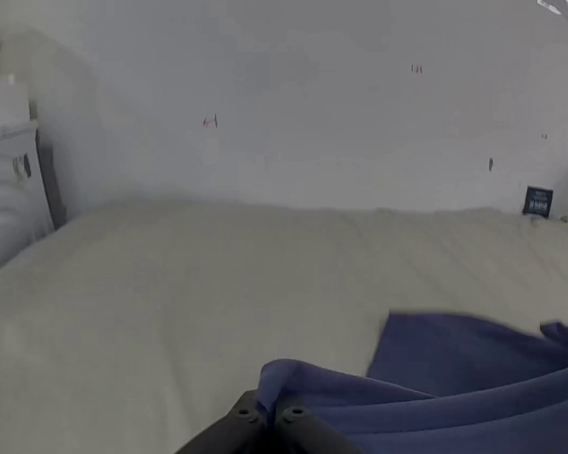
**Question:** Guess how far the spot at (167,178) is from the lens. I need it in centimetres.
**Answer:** 95.1

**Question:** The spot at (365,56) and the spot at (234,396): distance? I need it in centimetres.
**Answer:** 93.3

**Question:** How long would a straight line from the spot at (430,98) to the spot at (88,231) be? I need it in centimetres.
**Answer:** 108.0

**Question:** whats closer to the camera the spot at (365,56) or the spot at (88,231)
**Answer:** spot at (88,231)

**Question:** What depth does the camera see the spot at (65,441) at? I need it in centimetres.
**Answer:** 19.9

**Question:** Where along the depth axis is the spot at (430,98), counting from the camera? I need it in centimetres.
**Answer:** 86.6

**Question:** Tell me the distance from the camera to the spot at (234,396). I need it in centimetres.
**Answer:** 28.3

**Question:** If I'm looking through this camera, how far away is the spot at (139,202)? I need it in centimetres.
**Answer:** 92.0

